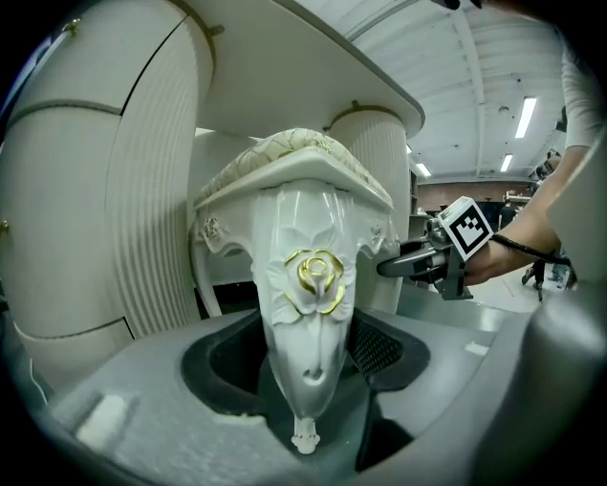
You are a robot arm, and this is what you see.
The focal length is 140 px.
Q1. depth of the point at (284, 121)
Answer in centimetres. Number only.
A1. 46

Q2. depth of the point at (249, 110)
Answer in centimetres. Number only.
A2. 38

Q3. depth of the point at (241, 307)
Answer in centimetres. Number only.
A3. 55

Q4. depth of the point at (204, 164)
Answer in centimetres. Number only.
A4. 49

